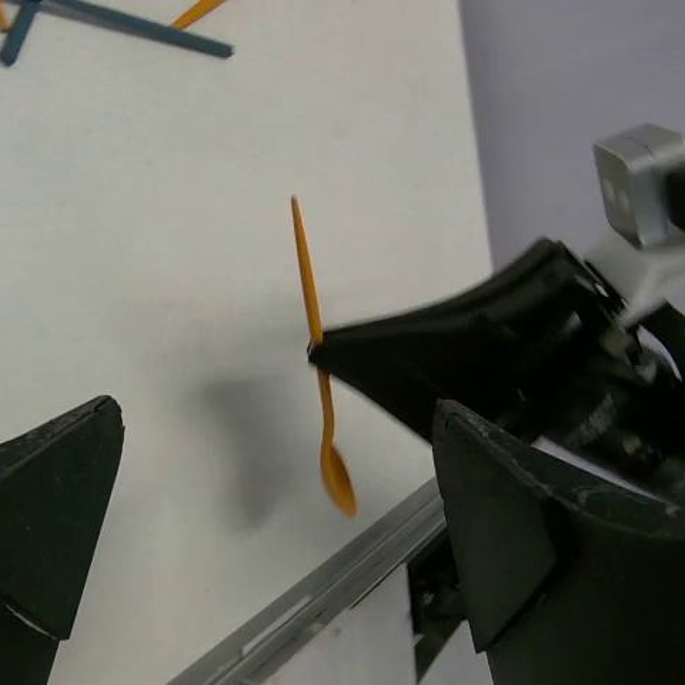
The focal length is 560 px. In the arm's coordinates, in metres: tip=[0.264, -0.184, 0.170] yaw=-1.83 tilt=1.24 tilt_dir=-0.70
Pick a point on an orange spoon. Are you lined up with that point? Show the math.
Orange spoon: pixel (336, 477)
Where the gripper would land if lowered vertically: (1, 416)
Offset right in the picture ≈ 0.148 m
Offset up in the picture ≈ -0.032 m
Picture right, in the arm's axes = (cos(yaw), sin(yaw)) = (cos(-1.83), sin(-1.83)) = (-0.256, -0.967)
Picture up, in the arm's axes = (-sin(yaw), cos(yaw)) = (0.967, -0.256)
Move = offset right × picture right + offset up × picture up = 0.148 × (-0.256, -0.967) + (-0.032) × (0.967, -0.256) = (-0.069, -0.135) m
New position = tip + move = (0.264, -0.184) + (-0.069, -0.135) = (0.195, -0.319) m
Distance to move = √((-0.069)² + (-0.135)²) = 0.152 m
Lined up (within 0.02 m)? 0.152 ≥ 0.02, so no
